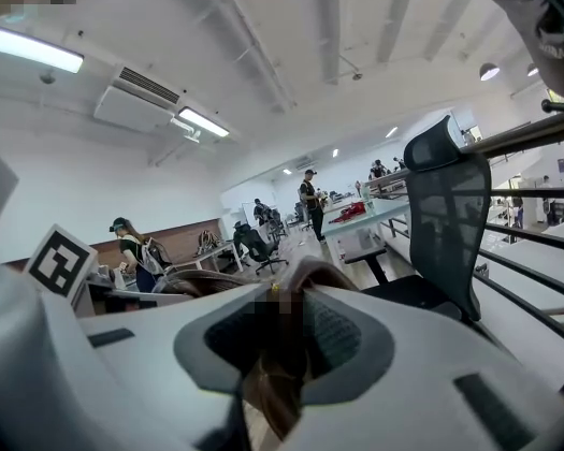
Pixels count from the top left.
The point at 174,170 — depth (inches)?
Its depth is about 131.6in.
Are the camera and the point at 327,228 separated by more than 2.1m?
No.
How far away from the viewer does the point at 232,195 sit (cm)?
That's 503.5cm.
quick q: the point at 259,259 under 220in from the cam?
Yes.
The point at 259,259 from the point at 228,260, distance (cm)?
Roughly 131.3cm in a straight line.
